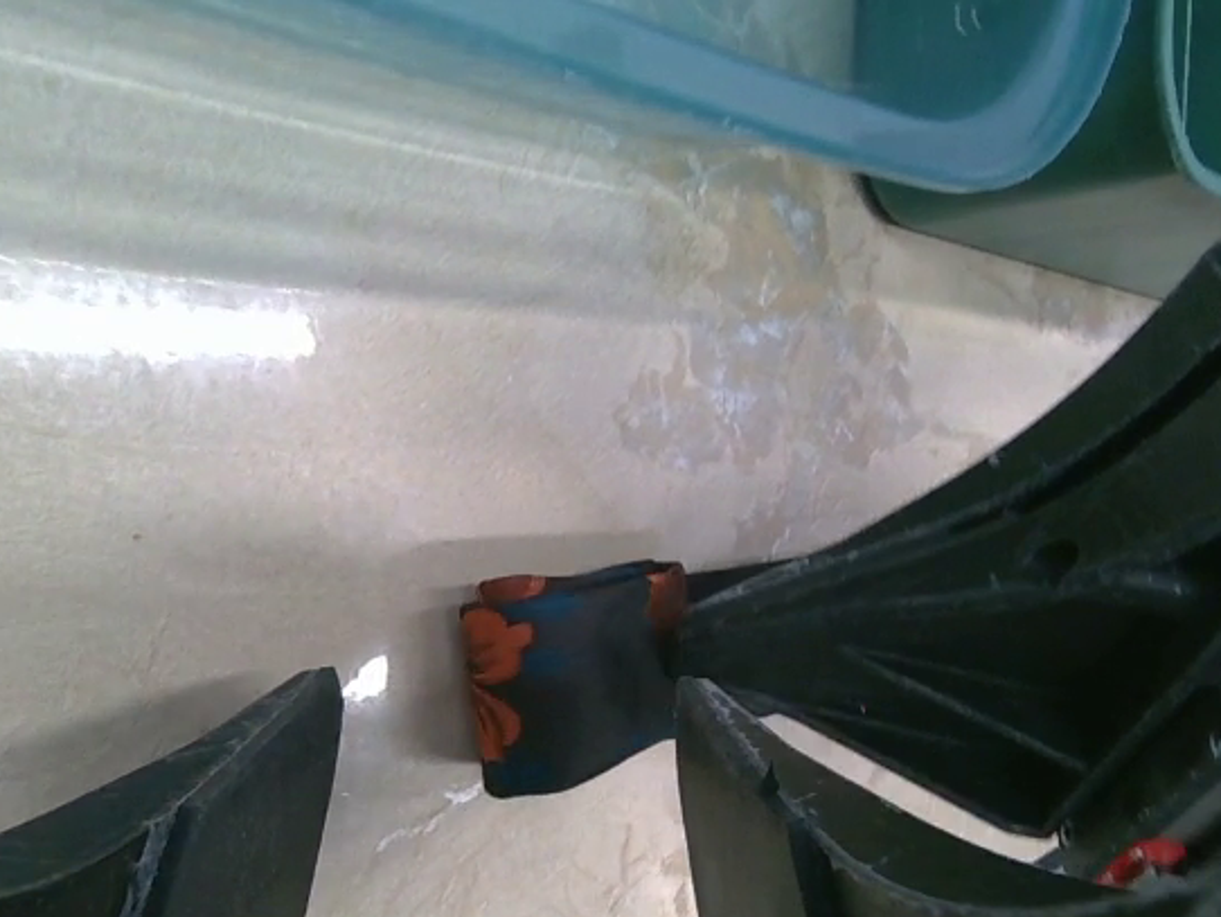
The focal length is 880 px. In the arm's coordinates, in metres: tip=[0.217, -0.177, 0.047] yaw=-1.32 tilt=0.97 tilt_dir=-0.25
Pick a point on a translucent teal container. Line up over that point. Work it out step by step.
Translucent teal container: pixel (895, 118)
Going straight down, the gripper lands at: (397, 660)
Gap right in the image ≈ 0.054 m
Gap up in the image ≈ 0.098 m
Image right, in the arm's axes = (cos(yaw), sin(yaw)) = (cos(-1.32), sin(-1.32)) = (0.248, -0.969)
Image up, in the arm's axes = (-sin(yaw), cos(yaw)) = (0.969, 0.248)
Move = gap right * image right + gap up * image up = 0.054 * (0.248, -0.969) + 0.098 * (0.969, 0.248) = (0.108, -0.028) m
New position = tip + move = (0.217, -0.177) + (0.108, -0.028) = (0.325, -0.205) m
Distance to move = sqrt(0.108^2 + (-0.028)^2) = 0.112 m
Lined up before the move (within 0.02 m)? 0.112 >= 0.02, so no
